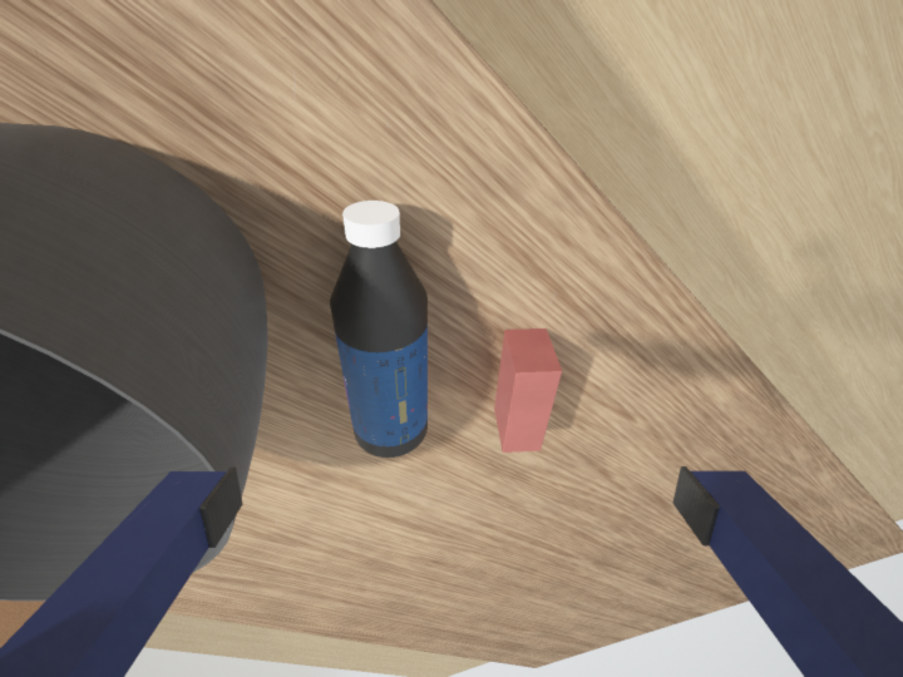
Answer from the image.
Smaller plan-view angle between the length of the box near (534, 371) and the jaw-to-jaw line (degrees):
89
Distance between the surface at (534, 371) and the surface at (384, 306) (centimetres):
11.9
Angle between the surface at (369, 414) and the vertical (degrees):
68
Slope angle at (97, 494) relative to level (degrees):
84
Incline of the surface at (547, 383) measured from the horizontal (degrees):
0
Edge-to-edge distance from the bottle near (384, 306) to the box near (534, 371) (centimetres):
6.1
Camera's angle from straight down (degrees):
41
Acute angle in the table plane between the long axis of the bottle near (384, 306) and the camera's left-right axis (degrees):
88
